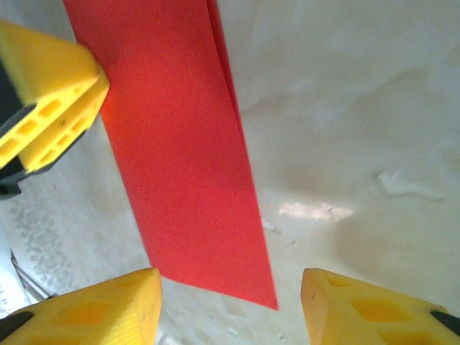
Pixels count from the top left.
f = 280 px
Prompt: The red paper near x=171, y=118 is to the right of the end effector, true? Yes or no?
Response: no

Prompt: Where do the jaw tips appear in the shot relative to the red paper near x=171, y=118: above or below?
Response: below

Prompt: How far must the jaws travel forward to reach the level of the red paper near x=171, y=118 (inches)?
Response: around 2.3 in

